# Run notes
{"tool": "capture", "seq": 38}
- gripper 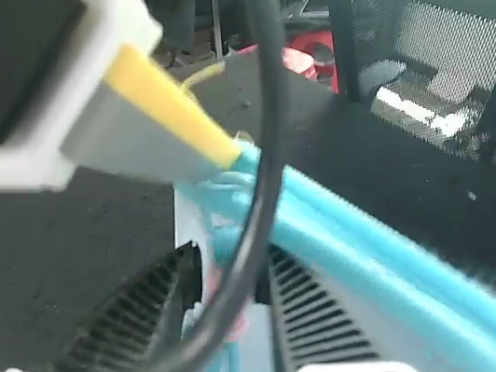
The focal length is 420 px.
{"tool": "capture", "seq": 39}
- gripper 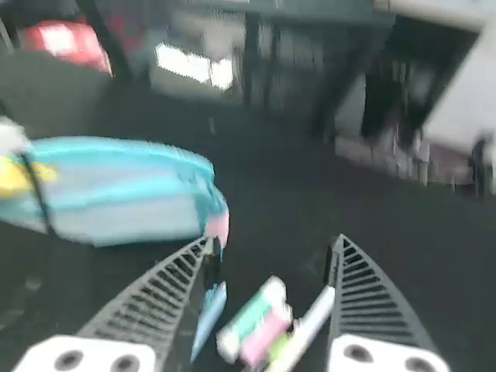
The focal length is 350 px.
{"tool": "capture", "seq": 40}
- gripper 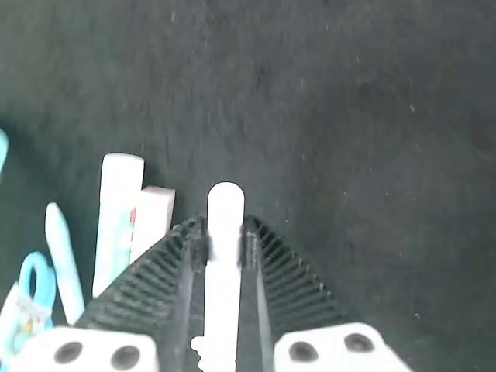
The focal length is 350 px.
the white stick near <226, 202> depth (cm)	12.4
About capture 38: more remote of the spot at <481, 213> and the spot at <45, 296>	spot at <481, 213>
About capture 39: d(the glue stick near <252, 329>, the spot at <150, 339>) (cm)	26.5
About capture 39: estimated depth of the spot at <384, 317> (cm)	8.7
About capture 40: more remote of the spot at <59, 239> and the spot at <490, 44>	spot at <59, 239>
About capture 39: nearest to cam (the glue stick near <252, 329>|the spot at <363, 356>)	spot at <363, 356>
